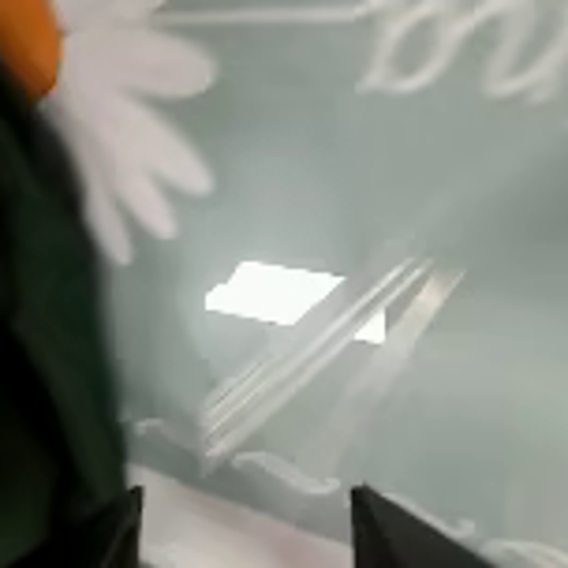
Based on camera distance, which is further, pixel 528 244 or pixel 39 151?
pixel 39 151

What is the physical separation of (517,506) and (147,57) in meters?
0.128

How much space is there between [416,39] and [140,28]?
65 millimetres

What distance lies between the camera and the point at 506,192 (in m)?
0.156

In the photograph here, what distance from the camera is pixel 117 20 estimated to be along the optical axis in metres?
0.189

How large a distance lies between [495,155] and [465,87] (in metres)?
0.013

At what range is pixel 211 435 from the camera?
0.245 meters

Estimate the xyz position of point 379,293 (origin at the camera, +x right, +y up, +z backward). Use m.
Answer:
(0.020, -0.002, -0.184)

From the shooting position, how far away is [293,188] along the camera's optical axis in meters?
0.184

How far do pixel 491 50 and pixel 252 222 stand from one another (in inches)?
2.69

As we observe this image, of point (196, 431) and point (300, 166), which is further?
point (196, 431)

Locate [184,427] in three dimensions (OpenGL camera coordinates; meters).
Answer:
(-0.029, -0.043, -0.251)

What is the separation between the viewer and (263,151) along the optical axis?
0.184m

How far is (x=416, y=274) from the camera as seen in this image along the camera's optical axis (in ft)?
0.577

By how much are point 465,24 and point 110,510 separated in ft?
0.372

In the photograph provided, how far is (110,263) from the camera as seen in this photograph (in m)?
0.233

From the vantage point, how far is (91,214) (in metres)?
0.227

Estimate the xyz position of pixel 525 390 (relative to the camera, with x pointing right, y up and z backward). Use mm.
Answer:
(49, -22, -175)

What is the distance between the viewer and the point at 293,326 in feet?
0.669

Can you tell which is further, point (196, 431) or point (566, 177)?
point (196, 431)

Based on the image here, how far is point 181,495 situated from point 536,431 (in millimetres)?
131
